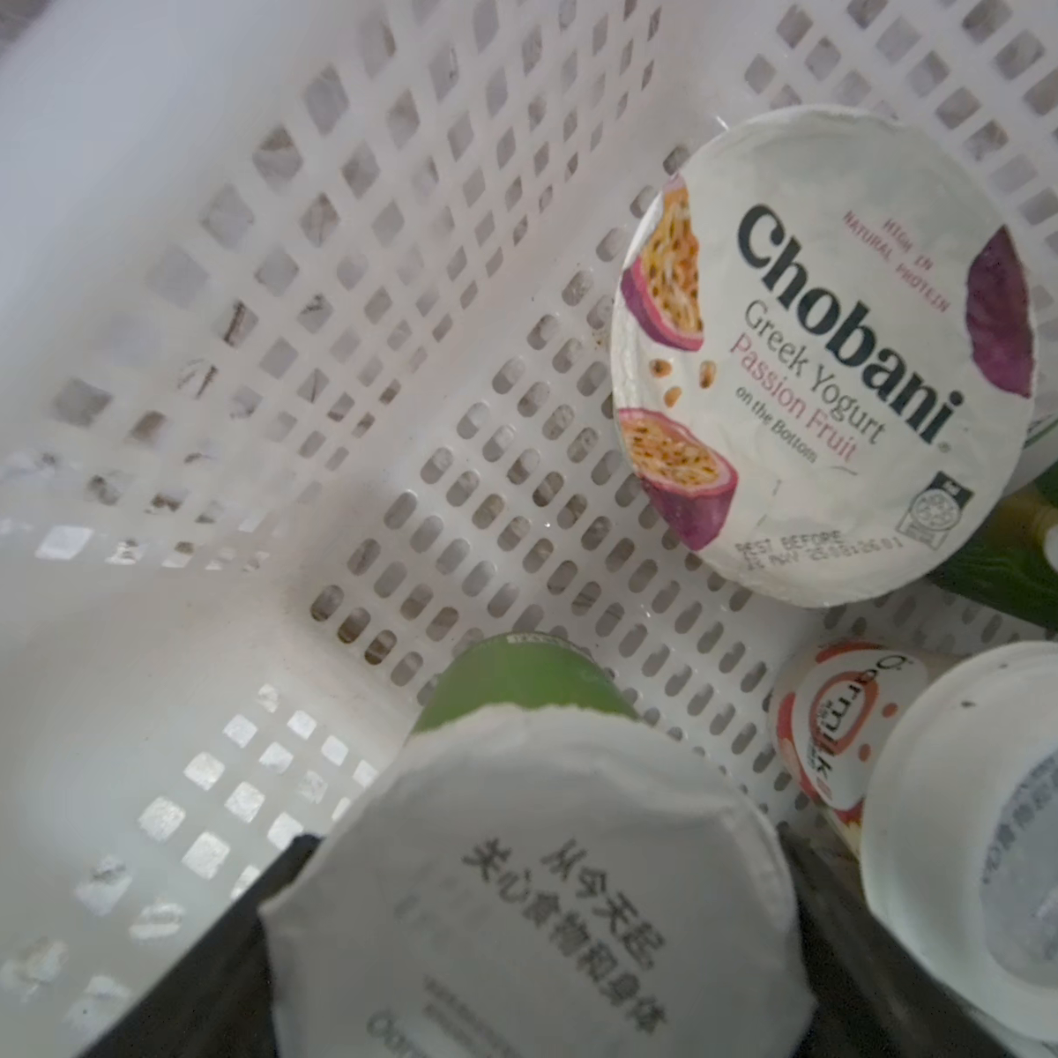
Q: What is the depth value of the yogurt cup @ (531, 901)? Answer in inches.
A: I'd say 3 in.
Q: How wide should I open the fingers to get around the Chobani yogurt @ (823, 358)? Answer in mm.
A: About 90 mm, judging by the image.
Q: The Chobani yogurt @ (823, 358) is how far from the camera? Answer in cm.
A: 12 cm or so.
